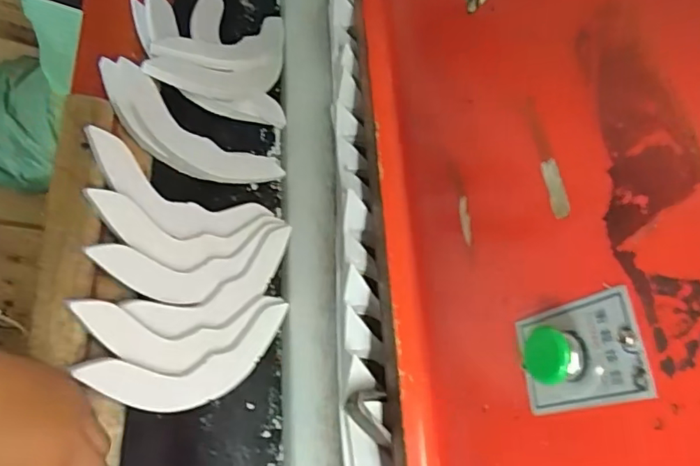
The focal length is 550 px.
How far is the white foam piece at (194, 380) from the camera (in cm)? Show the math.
Edge pixels: (73, 378), (286, 303)
Real size ≈ 19.1 cm
Size in the image = √((286 - 73)² + (378 - 303)²) = 226 px
Distance from the camera = focal length × real size / size in the image = 550 × 19.1 / 226 = 46.5 cm
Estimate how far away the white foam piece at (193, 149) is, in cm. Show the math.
Edge pixels: (99, 62), (277, 181)
Real size ≈ 21.4 cm
Size in the image = √((277 - 99)² + (181 - 62)²) = 214 px
Distance from the camera = focal length × real size / size in the image = 550 × 21.4 / 214 = 55.0 cm
